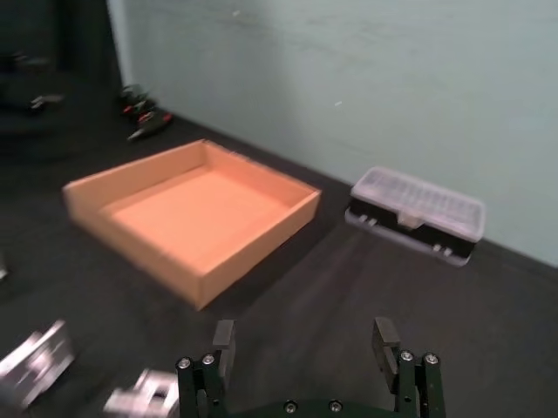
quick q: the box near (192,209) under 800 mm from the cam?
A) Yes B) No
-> A) Yes
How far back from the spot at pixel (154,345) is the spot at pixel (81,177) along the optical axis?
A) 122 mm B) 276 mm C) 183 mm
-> C) 183 mm
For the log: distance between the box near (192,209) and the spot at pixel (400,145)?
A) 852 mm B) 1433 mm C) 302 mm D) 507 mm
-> D) 507 mm
